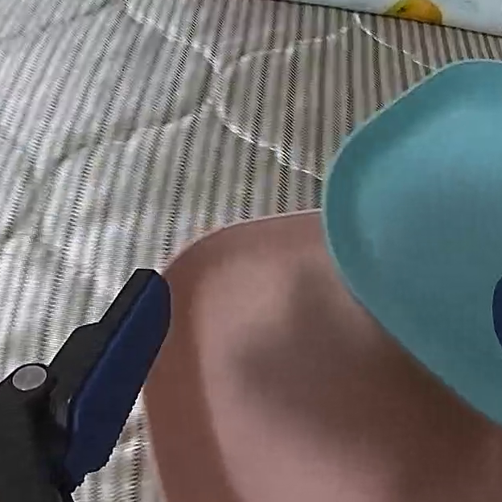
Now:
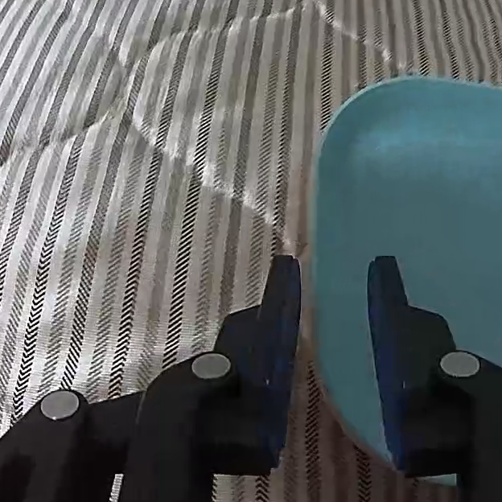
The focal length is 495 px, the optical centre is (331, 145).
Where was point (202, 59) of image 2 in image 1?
[102, 174]
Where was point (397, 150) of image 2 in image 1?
[263, 264]
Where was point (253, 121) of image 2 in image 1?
[143, 234]
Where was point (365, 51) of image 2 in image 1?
[257, 154]
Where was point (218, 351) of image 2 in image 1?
on the gripper
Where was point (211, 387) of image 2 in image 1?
on the gripper
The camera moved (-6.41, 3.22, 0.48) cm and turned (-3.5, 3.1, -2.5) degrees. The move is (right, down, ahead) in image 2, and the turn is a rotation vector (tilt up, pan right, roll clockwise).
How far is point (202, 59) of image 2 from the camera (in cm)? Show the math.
Match in image 1: (102, 174)
Lens distortion: too large to triangulate
Depth: about 20.4 cm
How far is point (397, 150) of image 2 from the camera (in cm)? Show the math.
Match in image 1: (263, 264)
Lens distortion: small
Without the rotation = (263, 264) rotated by (3.5, -3.1, 2.5) degrees = (232, 230)
Parallax in x = 232 - 397 = -165 px
Pixels from centre = 232 - 331 = -99 px
Depth = (focal length * move right - pixels from centre * move ahead) / parallax = (495 * (-6.41) - (-99) * 0.48) / (-165) = (-3172.95 - (-47.52)) / (-165) = -3125.43 / (-165) = 18.9 cm
